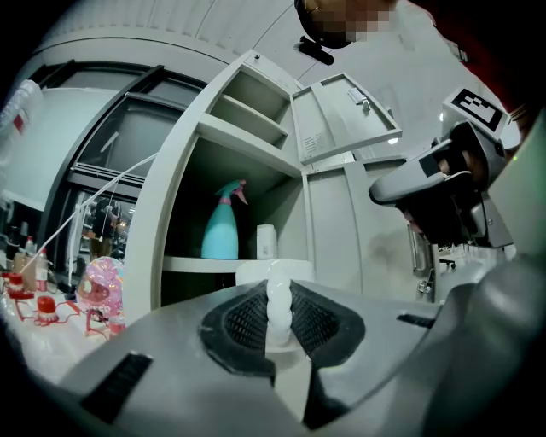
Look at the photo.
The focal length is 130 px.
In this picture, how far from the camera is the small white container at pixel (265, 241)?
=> roughly 288 mm
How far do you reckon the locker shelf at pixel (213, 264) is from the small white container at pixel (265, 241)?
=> roughly 129 mm
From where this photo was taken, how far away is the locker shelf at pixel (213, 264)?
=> roughly 187 mm
